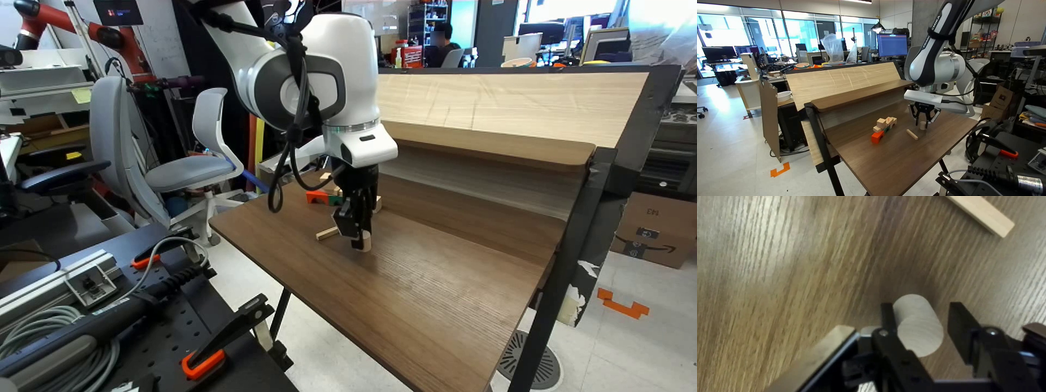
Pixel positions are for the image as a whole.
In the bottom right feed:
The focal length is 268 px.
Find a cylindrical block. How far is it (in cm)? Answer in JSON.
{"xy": [921, 335], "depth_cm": 16.0}
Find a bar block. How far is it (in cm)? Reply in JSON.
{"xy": [963, 196], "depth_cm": 14.9}
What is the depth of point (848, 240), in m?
0.17
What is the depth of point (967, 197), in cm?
15.0
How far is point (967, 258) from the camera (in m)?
0.18
